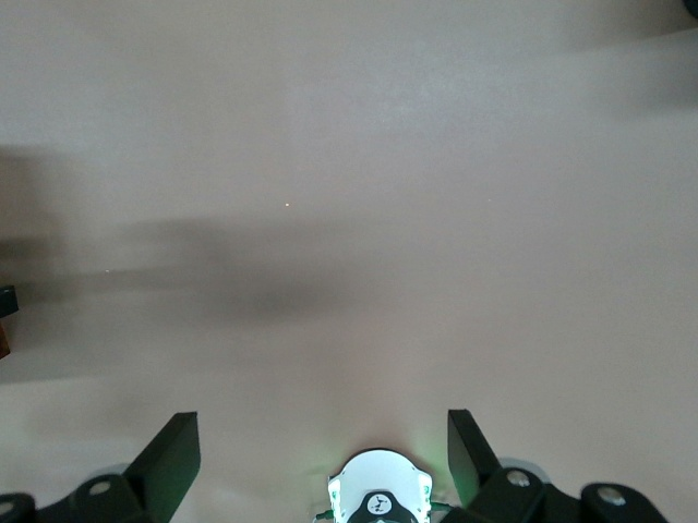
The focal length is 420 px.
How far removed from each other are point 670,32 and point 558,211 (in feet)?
0.884

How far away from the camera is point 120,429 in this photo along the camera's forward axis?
0.763m

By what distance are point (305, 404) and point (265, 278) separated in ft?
0.783

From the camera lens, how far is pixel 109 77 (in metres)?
0.601

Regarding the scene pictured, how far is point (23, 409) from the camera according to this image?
75.8 cm

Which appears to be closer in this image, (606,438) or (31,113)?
(31,113)

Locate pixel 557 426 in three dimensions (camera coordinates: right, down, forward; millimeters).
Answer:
(360, 286, 731)

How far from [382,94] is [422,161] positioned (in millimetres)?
111

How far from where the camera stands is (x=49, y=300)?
0.698 metres

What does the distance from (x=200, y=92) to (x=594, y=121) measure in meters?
0.565

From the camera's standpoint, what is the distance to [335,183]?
632 millimetres

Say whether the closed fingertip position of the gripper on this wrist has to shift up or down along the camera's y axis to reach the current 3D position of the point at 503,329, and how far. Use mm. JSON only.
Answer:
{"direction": "down", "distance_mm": 48}

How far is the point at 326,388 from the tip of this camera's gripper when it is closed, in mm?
584

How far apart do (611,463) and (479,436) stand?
813 millimetres

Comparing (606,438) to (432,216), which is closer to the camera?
(432,216)

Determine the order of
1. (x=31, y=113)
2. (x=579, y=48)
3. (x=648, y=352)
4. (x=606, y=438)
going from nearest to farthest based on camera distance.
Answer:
(x=579, y=48) → (x=31, y=113) → (x=648, y=352) → (x=606, y=438)

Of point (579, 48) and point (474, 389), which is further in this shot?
point (474, 389)

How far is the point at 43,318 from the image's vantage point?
0.708 m

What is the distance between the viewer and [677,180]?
2.011ft

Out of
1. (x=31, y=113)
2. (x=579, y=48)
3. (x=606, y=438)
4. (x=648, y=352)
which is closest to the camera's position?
(x=579, y=48)

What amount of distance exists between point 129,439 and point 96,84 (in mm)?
607

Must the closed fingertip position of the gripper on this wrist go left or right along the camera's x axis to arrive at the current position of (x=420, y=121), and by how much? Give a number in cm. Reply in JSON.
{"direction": "right", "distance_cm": 10.9}

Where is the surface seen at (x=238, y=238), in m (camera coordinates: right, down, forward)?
(-0.177, -0.039, 0.659)

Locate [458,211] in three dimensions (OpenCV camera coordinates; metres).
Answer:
(0.161, -0.077, 0.637)

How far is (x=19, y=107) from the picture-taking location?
0.615m

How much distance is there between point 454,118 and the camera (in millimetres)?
601

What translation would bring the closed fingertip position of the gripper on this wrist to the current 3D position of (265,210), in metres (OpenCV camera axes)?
(-0.121, -0.140, 0.482)
